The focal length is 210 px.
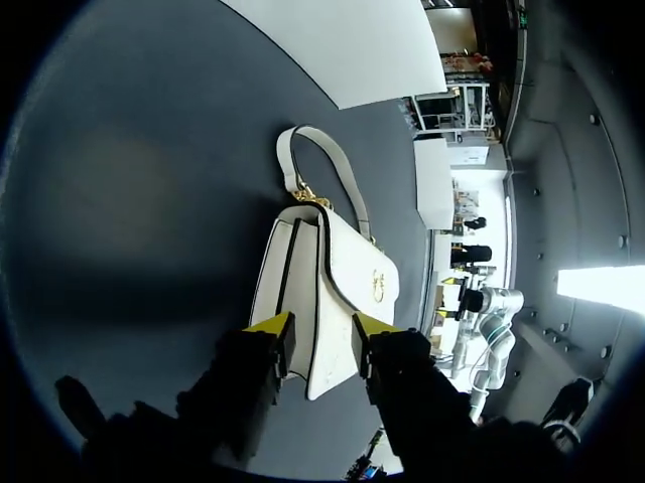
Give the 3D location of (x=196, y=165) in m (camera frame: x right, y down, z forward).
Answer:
(-0.080, -0.047, 0.112)

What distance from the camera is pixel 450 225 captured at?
84.1 centimetres

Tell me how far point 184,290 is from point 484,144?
5.116 m

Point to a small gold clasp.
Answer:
(379, 285)

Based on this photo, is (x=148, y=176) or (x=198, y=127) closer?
(x=148, y=176)

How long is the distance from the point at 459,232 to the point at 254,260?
18.107 ft

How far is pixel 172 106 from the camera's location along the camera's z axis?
89 mm

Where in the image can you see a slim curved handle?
(346,173)

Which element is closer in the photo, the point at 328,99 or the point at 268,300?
the point at 268,300

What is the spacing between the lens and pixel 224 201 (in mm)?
133

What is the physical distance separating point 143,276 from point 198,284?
0.038m

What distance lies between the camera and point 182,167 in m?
0.105

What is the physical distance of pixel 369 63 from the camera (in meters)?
0.158

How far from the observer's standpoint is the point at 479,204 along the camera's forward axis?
14.040 ft

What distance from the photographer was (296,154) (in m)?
0.192

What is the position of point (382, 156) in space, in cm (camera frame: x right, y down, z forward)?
(12.6, -17.5, 41.0)

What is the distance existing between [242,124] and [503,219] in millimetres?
5860

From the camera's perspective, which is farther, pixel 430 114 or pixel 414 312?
pixel 430 114

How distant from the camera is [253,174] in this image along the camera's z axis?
152mm
